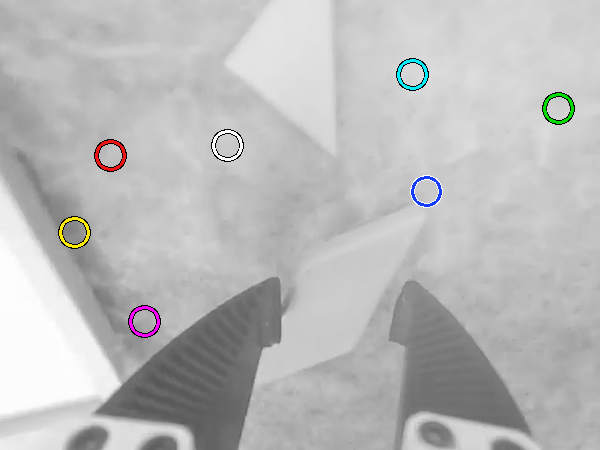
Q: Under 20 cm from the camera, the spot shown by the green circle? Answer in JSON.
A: {"estimate": true}
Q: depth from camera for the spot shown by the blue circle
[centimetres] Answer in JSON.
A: {"estimate_cm": 11.6}
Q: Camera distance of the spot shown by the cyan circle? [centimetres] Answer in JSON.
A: {"estimate_cm": 10.5}
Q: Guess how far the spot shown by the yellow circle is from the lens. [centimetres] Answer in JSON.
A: {"estimate_cm": 12.4}
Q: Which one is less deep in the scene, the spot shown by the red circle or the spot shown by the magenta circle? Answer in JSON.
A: {"estimate": "spot shown by the red circle"}
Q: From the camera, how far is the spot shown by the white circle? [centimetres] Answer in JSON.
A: {"estimate_cm": 11.3}
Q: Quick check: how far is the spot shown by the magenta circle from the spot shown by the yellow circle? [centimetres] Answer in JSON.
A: {"estimate_cm": 3.5}
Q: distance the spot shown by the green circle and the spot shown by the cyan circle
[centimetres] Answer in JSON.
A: {"estimate_cm": 3.8}
